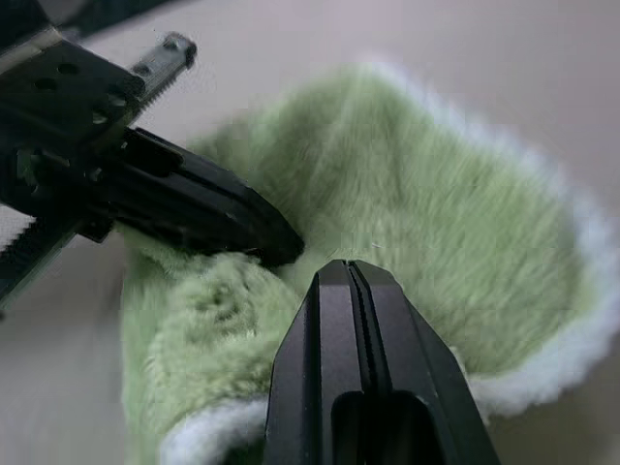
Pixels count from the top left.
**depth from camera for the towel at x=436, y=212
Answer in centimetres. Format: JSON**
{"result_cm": 11.0}

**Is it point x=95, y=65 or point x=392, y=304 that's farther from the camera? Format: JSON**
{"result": "point x=95, y=65"}

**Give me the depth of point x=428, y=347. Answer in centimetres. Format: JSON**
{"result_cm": 6.5}

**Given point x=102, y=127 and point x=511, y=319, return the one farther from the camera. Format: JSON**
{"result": "point x=102, y=127"}

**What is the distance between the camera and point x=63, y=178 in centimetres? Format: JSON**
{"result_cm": 11.7}

